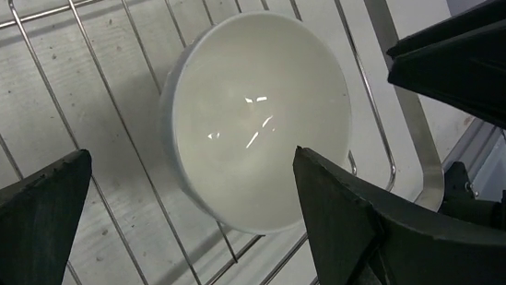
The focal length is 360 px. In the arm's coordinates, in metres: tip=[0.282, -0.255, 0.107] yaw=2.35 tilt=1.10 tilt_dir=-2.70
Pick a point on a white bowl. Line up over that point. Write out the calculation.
White bowl: pixel (254, 90)
Where the gripper would land: (181, 150)
Error right in the picture ≈ 0.068 m
Error up in the picture ≈ 0.037 m
Picture right, in the arm's axes = (cos(yaw), sin(yaw)) = (cos(2.35), sin(2.35)) = (-0.703, 0.711)
Picture up, in the arm's axes = (-sin(yaw), cos(yaw)) = (-0.711, -0.703)
Move = error right · picture right + error up · picture up = 0.068 · (-0.703, 0.711) + 0.037 · (-0.711, -0.703) = (-0.074, 0.022) m
Goal = tip + move = (0.282, -0.255) + (-0.074, 0.022) = (0.208, -0.233) m
Distance to move = √((-0.074)² + 0.022²) = 0.077 m
Lined up already (within 0.02 m)? 0.077 ≥ 0.02, so no
